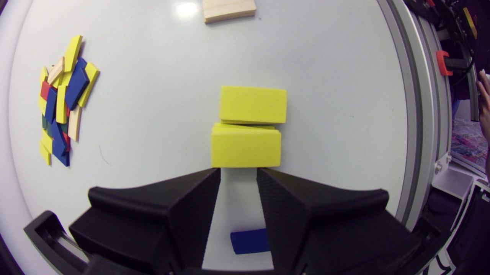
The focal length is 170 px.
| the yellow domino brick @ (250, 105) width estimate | 2 centimeters |
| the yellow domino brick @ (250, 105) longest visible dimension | 4 centimeters |
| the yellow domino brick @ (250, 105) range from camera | 11 centimeters |
